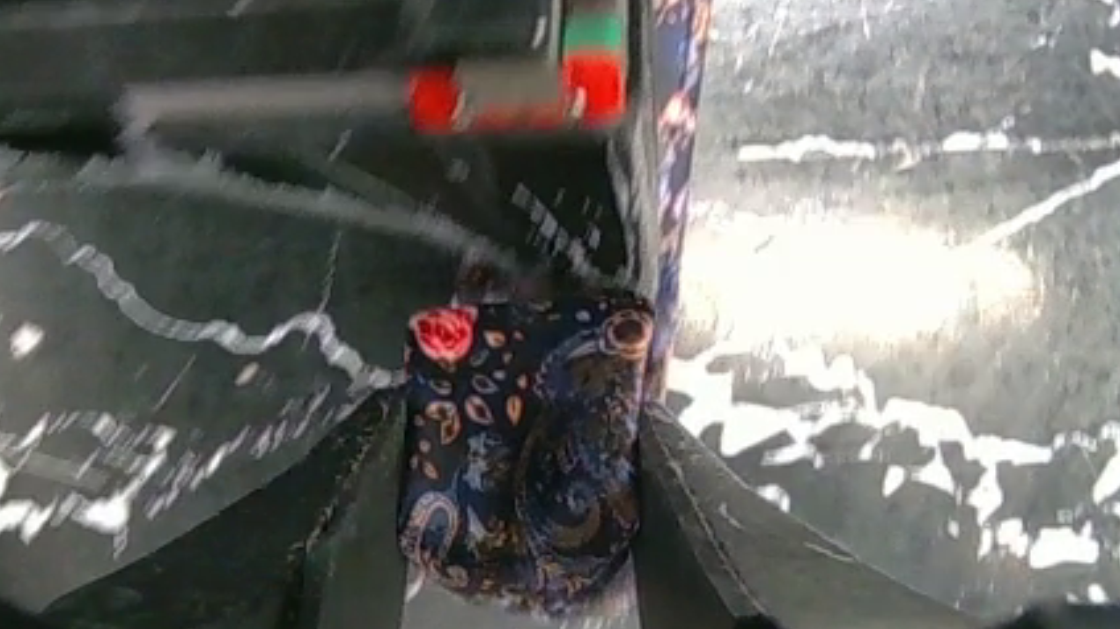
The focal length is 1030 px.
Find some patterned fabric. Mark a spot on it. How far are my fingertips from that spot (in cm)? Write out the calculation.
Where the fingertips would meet: at (526, 421), depth: about 14.9 cm
Patterned fabric: at (521, 514), depth: about 13.9 cm
Forward = object depth - fingertip depth = 13.9 - 14.9 = -1.0 cm
Right of the fingertips: about -0.1 cm
Down from the fingertips: about 1.1 cm
Straight-line distance = sqrt(forward^2 + right^2 + down^2) = sqrt((-1.0)^2 + (-0.1)^2 + 1.1^2) = 1.5 cm
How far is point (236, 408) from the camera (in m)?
0.193
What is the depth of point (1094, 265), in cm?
19.6
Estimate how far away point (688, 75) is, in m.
0.179
